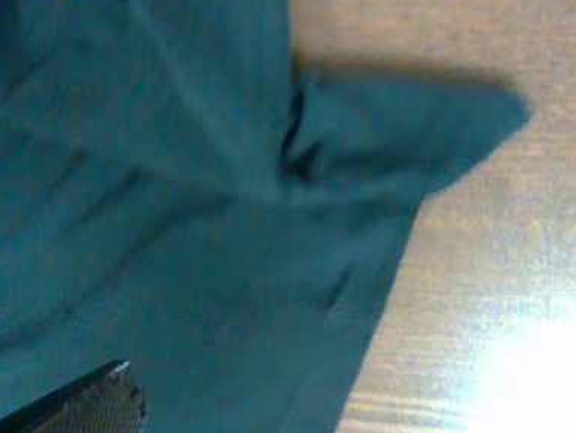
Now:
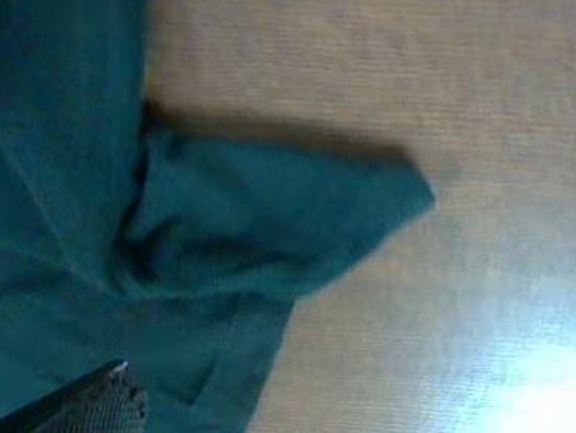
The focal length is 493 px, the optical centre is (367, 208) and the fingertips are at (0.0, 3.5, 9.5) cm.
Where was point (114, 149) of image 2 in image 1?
[274, 79]
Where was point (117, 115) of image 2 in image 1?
[274, 51]
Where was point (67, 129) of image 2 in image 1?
[238, 63]
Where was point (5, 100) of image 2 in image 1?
[191, 49]
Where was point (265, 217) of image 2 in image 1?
[397, 134]
